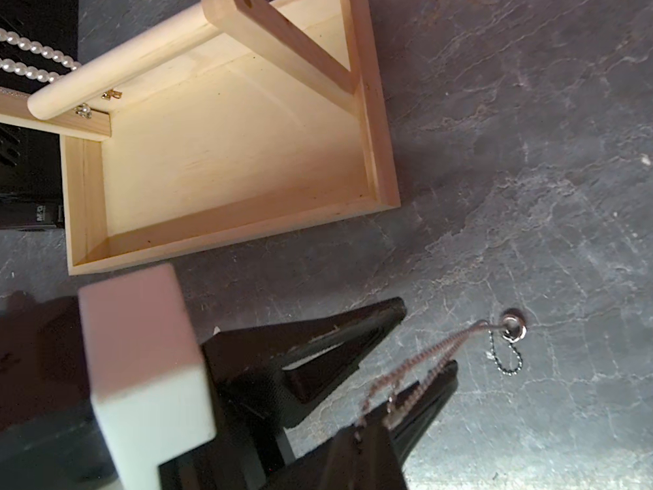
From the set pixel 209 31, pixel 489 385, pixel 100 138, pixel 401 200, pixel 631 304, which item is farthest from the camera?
pixel 100 138

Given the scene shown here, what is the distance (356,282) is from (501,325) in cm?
10.2

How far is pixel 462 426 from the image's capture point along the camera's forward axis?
0.285 metres

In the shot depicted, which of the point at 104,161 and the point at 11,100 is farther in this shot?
the point at 104,161

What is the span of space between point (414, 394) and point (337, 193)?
0.181 meters

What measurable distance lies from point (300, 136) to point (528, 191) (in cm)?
17.0

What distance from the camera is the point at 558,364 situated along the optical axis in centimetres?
25.7

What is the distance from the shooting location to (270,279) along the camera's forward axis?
0.355 m

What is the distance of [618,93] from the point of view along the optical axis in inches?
9.31

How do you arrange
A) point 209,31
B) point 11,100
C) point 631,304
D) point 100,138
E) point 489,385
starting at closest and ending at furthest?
point 209,31 < point 631,304 < point 489,385 < point 11,100 < point 100,138

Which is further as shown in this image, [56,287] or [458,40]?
[56,287]

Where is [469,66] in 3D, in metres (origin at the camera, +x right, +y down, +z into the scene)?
(0.095, -0.111, 0.277)

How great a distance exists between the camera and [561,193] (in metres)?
0.253

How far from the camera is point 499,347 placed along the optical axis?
0.897 feet

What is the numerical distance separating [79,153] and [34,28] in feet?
0.409

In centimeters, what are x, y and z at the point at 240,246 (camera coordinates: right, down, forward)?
(-6.9, 0.0, 36.9)

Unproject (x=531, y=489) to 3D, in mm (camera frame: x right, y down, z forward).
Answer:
(124, 135, 267)

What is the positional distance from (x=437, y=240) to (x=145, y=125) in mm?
291

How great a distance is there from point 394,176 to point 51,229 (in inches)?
13.64

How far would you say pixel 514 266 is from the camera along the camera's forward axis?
0.878ft

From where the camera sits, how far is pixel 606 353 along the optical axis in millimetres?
245

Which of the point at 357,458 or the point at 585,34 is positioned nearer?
the point at 357,458

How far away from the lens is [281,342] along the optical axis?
177 millimetres
